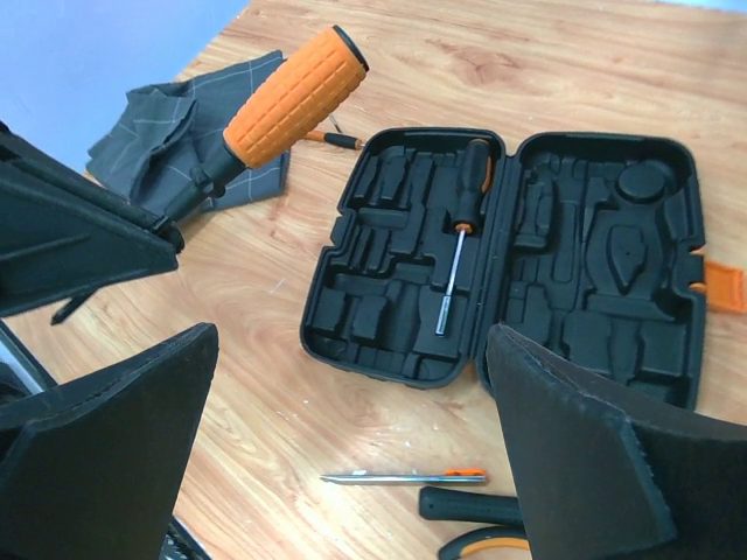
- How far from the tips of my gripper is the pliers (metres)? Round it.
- ~0.23 meters
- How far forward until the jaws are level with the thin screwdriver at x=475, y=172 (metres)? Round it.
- ~0.26 meters
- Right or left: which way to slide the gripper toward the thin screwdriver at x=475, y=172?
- right
